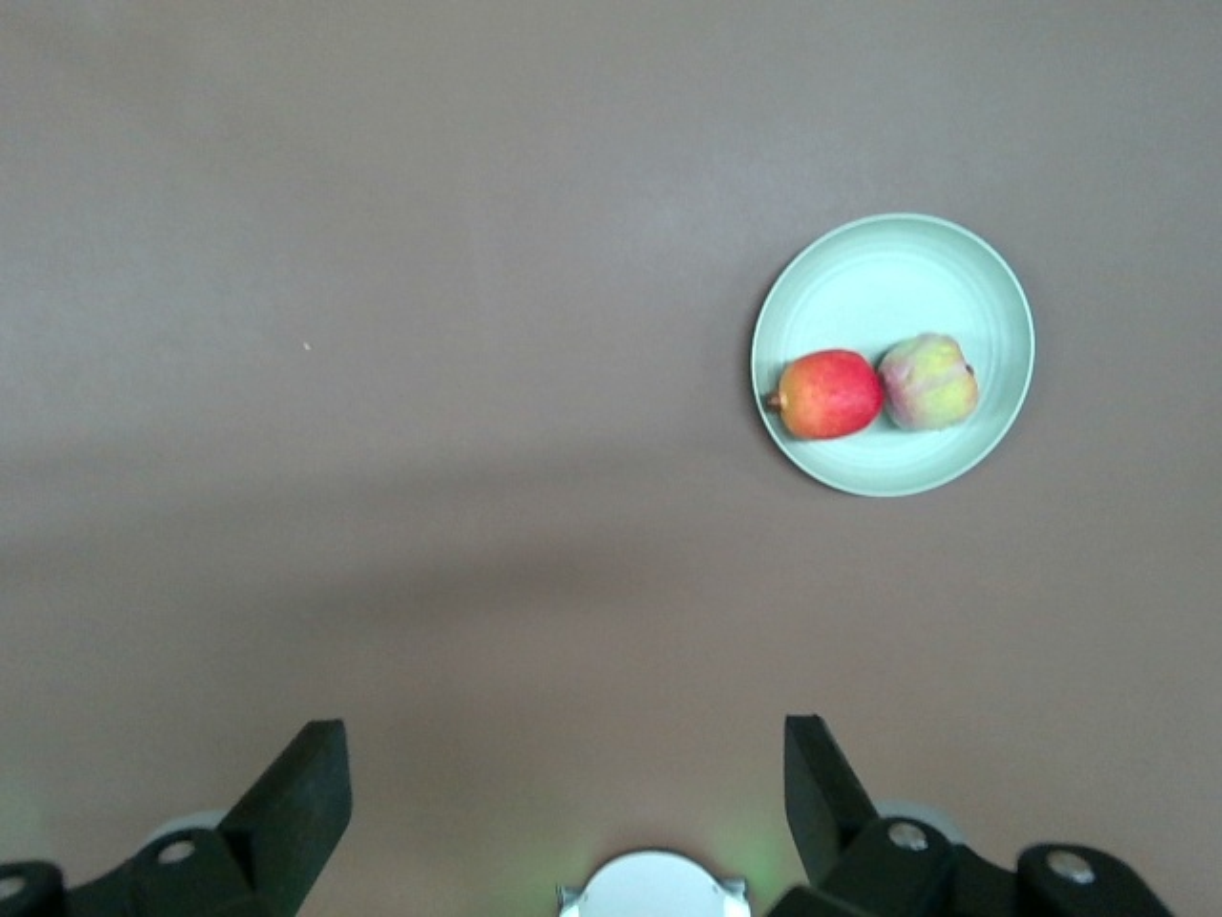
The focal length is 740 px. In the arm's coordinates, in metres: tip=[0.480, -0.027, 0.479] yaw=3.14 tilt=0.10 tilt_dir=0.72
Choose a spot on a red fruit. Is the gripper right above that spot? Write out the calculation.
Red fruit: pixel (829, 392)
Where the gripper would land: (639, 429)
Offset right in the picture ≈ 0.145 m
Offset up in the picture ≈ 0.037 m
Picture right, in the arm's axes = (cos(yaw), sin(yaw)) = (cos(3.14), sin(3.14)) = (-1.000, 0.002)
Picture up, in the arm's axes = (-sin(yaw), cos(yaw)) = (-0.002, -1.000)
Move = offset right × picture right + offset up × picture up = 0.145 × (-1.000, 0.002) + 0.037 × (-0.002, -1.000) = (-0.145, -0.037) m
Target = tip + move = (0.480, -0.027) + (-0.145, -0.037) = (0.335, -0.064) m
Length of the move = √((-0.145)² + (-0.037)²) = 0.150 m
Lined up (within 0.02 m)? 0.150 ≥ 0.02, so no
